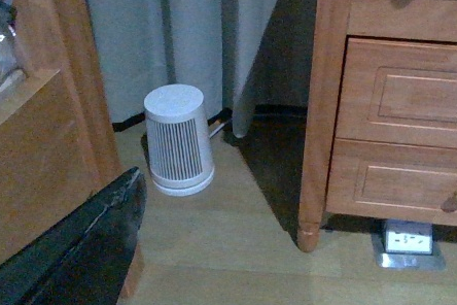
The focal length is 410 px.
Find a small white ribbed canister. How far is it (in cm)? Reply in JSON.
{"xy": [178, 138], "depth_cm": 78.0}
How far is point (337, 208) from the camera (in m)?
0.62
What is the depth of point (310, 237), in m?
0.67
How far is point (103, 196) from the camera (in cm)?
8.6
